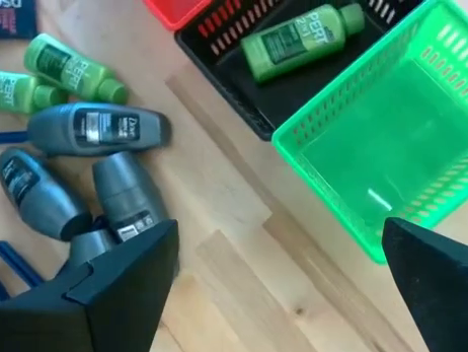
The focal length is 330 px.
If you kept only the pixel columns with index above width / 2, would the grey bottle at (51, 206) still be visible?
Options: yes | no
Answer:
no
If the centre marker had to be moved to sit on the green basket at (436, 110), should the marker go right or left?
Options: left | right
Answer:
right
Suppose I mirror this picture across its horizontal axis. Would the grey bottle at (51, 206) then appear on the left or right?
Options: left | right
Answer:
left
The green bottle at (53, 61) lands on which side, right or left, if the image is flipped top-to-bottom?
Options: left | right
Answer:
left
